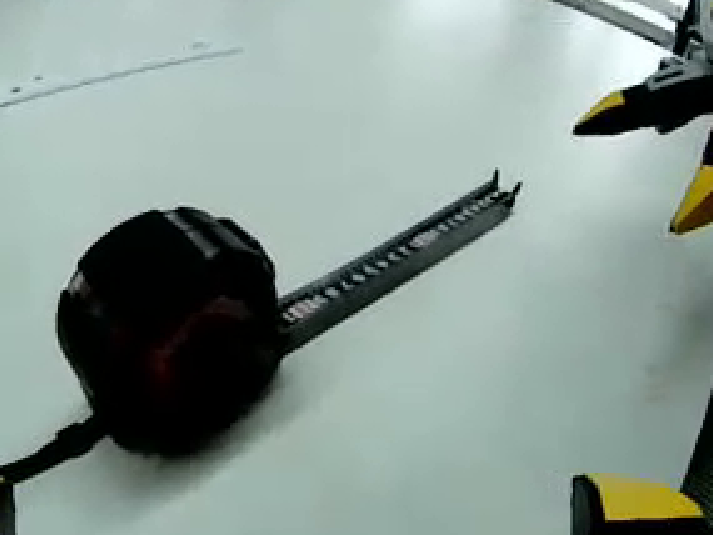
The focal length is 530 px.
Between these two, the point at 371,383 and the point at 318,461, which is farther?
the point at 371,383

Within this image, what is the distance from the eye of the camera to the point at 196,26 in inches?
24.33

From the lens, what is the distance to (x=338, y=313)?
27.1cm

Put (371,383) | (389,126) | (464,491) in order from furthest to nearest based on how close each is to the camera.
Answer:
(389,126) → (371,383) → (464,491)

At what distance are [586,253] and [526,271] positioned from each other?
0.062 metres

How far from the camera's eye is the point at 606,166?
0.474 meters

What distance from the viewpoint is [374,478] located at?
0.207 m

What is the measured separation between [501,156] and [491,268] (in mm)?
163

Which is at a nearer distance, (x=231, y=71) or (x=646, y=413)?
(x=646, y=413)

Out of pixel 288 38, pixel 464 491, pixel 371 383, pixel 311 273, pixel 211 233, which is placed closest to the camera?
pixel 211 233

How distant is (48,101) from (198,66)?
164 millimetres

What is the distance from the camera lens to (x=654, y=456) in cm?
22.7

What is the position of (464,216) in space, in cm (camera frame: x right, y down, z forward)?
(7.1, -3.3, 34.3)

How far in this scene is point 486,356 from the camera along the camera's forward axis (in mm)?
267

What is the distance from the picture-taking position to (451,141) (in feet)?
1.477

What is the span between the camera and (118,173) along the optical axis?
1.110 feet

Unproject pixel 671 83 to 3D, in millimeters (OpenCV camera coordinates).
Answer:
(213, -117, 293)

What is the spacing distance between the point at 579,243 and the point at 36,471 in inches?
14.09

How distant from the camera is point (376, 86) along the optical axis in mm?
524

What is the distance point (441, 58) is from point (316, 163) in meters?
0.352

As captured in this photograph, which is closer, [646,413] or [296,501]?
[296,501]

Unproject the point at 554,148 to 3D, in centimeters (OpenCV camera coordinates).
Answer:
(19.2, -11.2, 47.8)

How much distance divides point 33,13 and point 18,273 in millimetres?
608
